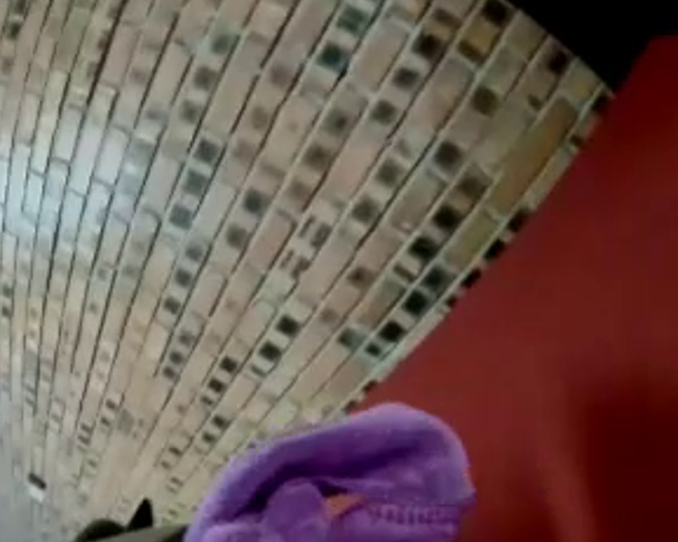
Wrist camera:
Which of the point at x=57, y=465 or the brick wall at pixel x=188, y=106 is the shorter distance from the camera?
the brick wall at pixel x=188, y=106

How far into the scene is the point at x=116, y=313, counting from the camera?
736 mm

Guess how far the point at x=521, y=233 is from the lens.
407 mm

